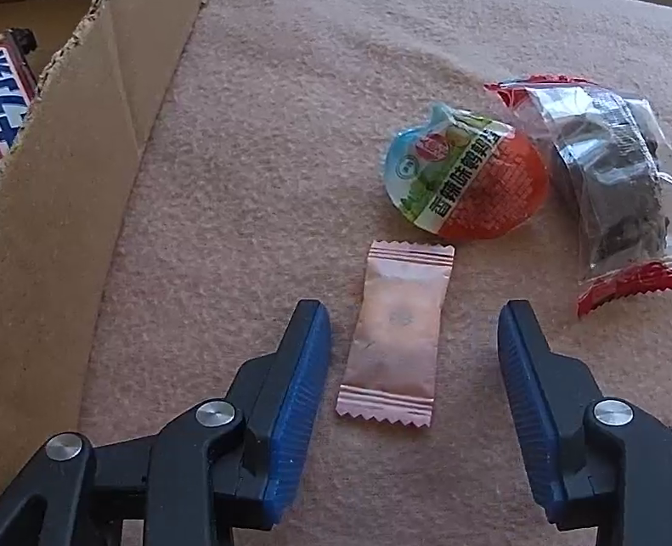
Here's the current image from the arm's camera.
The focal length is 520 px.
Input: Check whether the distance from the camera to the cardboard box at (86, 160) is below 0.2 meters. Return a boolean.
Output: true
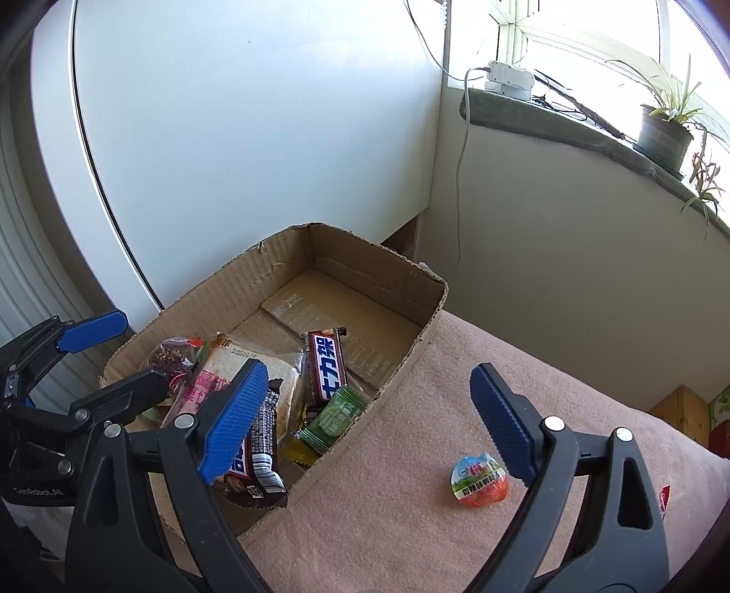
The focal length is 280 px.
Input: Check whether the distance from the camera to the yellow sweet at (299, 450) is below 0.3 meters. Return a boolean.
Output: true
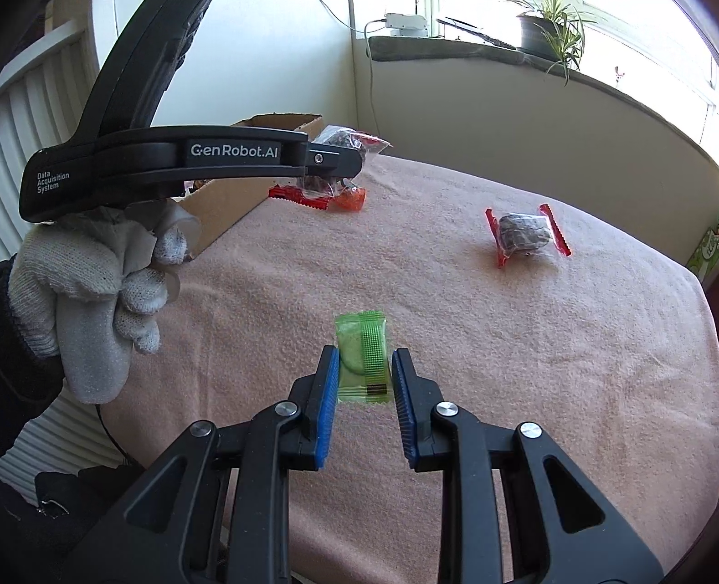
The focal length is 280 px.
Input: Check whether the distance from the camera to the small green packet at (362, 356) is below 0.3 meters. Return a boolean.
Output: true
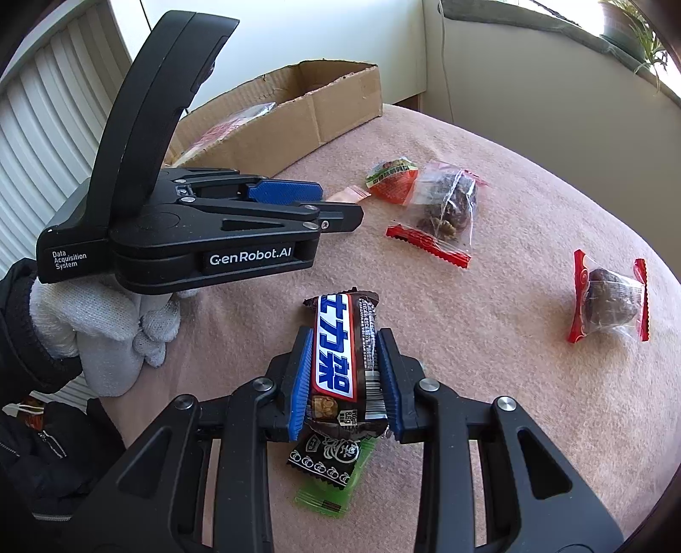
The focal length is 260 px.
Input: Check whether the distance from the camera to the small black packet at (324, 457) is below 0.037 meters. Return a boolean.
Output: false
